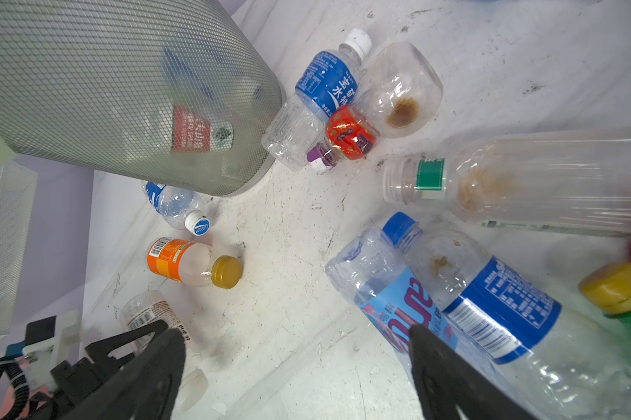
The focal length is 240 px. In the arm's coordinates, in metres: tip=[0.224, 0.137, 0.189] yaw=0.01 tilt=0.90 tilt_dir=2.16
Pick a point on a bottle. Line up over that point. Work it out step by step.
Bottle: at (151, 316)
Spot straight below the gripper: (364, 306)
Offset right in the picture: about -0.297 m
Offset up in the picture: about -0.034 m
Picture right, in the arm's axes = (cos(yaw), sin(yaw)) = (cos(0.01), sin(0.01)) = (1.000, 0.010)
Picture up, in the arm's axes = (-sin(yaw), cos(yaw)) = (-0.010, 1.000)
Move = offset right * picture right + offset up * picture up = -0.297 * (1.000, 0.010) + (-0.034) * (-0.010, 1.000) = (-0.297, -0.037) m
Goal = tip + move = (0.224, 0.137) + (-0.297, -0.037) = (-0.073, 0.100) m
Length of the move = sqrt((-0.297)^2 + (-0.037)^2) = 0.299 m
Lined up before the move (within 0.02 m)? 0.299 >= 0.02, so no
